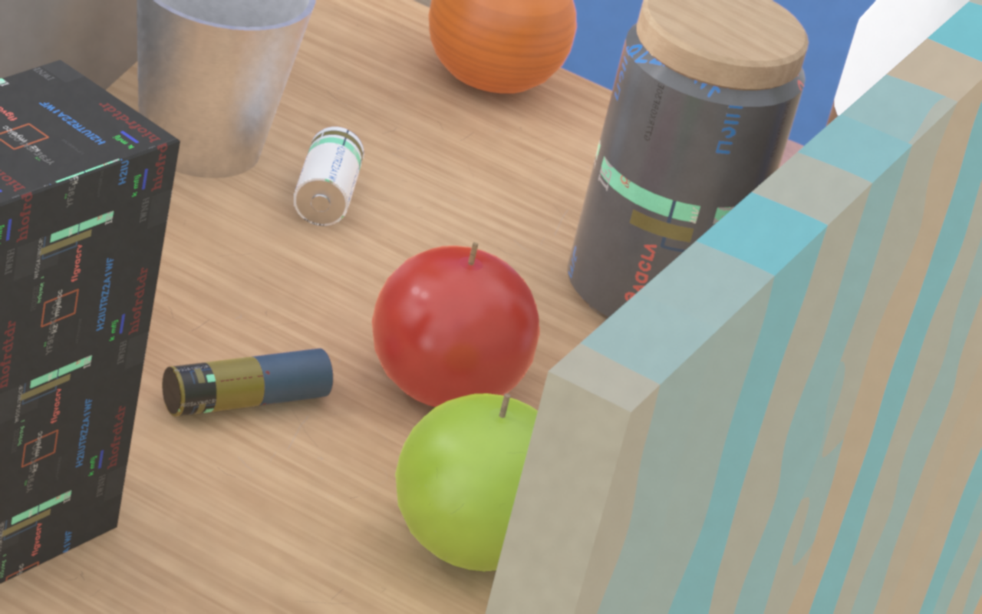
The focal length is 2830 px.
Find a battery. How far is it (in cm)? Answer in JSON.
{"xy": [328, 176], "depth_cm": 131.0}
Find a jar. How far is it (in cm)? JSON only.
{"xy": [684, 136], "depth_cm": 123.8}
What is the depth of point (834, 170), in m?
0.690
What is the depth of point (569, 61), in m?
2.760
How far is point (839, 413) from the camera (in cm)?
77.2
